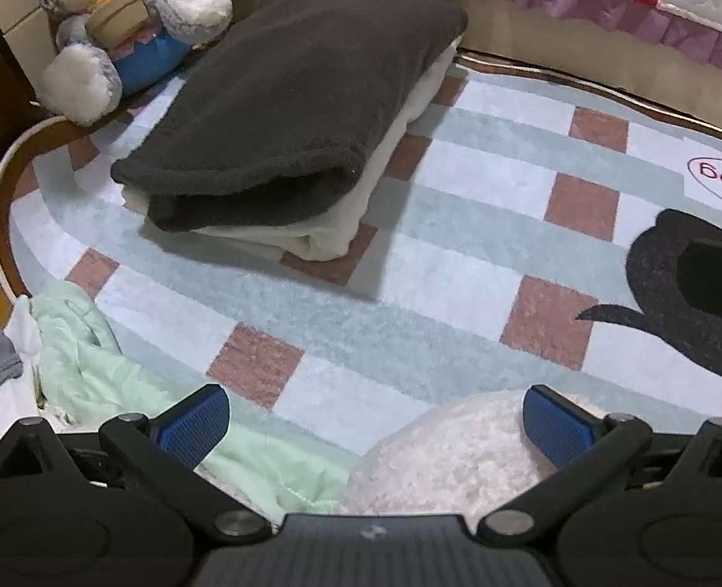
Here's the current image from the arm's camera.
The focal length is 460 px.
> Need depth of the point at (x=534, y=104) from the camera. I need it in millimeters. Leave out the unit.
481
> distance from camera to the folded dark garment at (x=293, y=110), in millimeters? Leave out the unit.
308
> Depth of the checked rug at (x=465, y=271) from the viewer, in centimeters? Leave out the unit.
37.8
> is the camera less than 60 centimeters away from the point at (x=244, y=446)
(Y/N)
Y
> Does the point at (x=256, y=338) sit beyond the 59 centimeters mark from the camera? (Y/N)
N
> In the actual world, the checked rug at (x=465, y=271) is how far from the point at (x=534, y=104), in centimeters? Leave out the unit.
25.5
